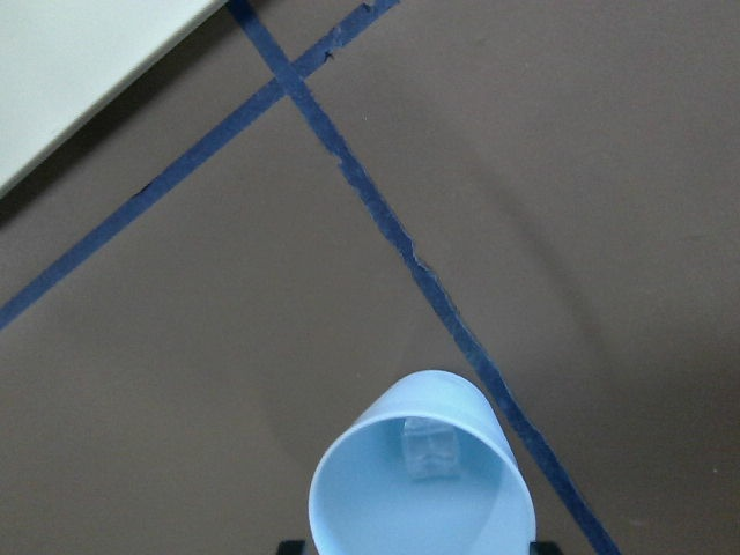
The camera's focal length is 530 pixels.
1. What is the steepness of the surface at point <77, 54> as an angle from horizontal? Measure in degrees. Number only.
2
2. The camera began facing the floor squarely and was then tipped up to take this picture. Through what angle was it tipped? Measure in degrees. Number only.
13
